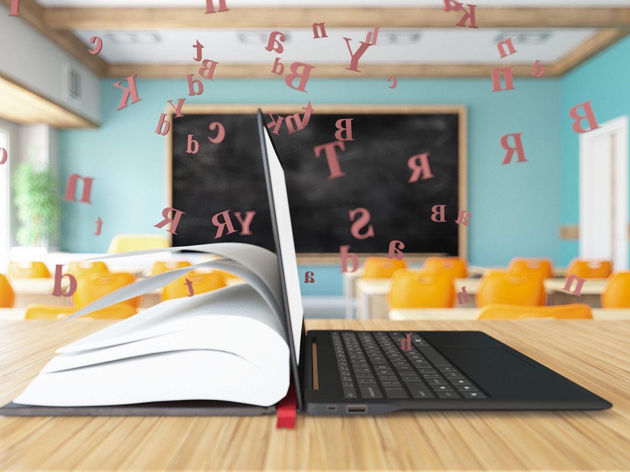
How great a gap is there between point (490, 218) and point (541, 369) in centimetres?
626

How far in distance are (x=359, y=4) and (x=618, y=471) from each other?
506 cm

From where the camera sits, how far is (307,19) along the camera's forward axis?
4.75m

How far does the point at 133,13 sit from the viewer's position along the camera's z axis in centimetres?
472

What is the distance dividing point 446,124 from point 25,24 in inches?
195

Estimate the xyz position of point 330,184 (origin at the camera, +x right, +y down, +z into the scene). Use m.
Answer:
(0.20, -0.69, 6.35)

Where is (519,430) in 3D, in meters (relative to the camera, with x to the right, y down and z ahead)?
(0.17, 0.16, 0.40)

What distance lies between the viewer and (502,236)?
642cm

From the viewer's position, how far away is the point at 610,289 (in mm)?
2751

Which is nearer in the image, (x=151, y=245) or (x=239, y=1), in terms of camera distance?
(x=239, y=1)

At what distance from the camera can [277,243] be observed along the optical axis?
40 cm

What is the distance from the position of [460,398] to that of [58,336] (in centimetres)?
66

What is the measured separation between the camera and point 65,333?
31.8 inches

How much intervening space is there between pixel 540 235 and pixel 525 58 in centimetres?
234

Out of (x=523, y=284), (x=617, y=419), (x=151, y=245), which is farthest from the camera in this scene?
(x=151, y=245)

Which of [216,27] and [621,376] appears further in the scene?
[216,27]

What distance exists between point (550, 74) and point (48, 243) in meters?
6.93

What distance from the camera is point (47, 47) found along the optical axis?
502 cm

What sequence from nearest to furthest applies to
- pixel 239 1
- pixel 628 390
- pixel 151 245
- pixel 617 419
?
pixel 617 419
pixel 628 390
pixel 239 1
pixel 151 245

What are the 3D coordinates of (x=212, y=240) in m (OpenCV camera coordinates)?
(-1.33, 0.06, 6.08)

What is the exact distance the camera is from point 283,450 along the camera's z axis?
0.37 meters

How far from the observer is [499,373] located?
53 centimetres
